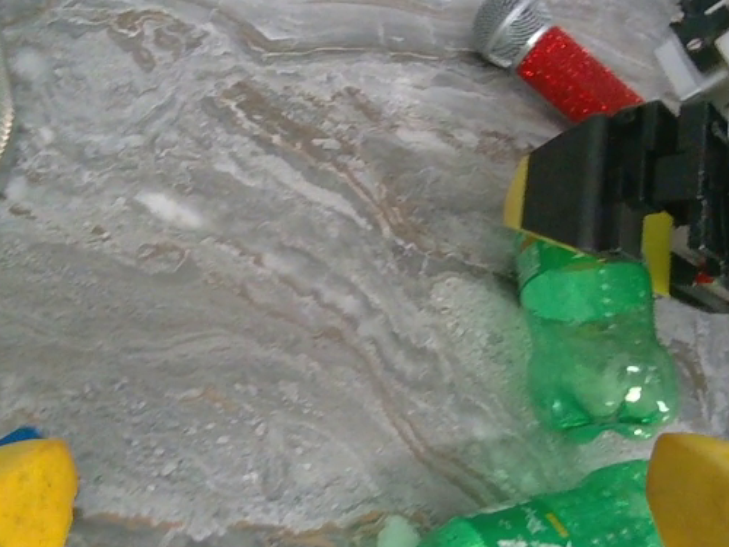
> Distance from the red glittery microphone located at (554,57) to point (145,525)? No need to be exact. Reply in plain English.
The distance separating point (145,525) and the red glittery microphone located at (554,57) is roughly 343 mm.
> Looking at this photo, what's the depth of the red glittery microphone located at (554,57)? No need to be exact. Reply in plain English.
The scene depth at the red glittery microphone located at (554,57) is 363 mm.
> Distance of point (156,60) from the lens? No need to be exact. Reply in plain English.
Relative to the camera, point (156,60) sits at a depth of 311 mm.
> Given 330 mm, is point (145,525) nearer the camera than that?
Yes.
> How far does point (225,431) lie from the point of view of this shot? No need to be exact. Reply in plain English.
The picture puts point (225,431) at a depth of 233 mm.
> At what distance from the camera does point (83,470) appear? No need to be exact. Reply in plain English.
Point (83,470) is at a depth of 211 mm.
